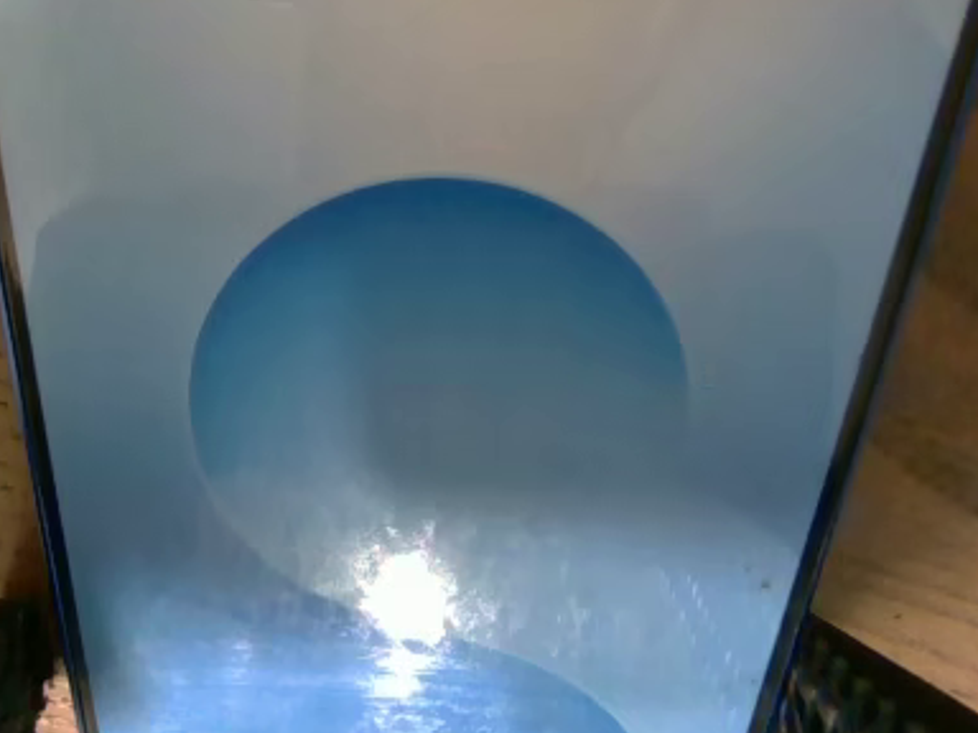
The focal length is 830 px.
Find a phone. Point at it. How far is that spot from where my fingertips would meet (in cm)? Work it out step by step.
Where the fingertips would meet: at (393, 647), depth ≈ 9.5 cm
Phone: at (459, 166), depth ≈ 6.7 cm
Forward = object depth − fingertip depth = 6.7 − 9.5 = -2.8 cm
Right of the fingertips ≈ 0.6 cm
Down from the fingertips ≈ -4.9 cm
Total distance = √(forward² + right² + down²) = √((-2.8)² + 0.6² + (-4.9)²) = 5.7 cm
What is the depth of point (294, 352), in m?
0.074
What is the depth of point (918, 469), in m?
0.086
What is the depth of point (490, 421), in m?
0.076
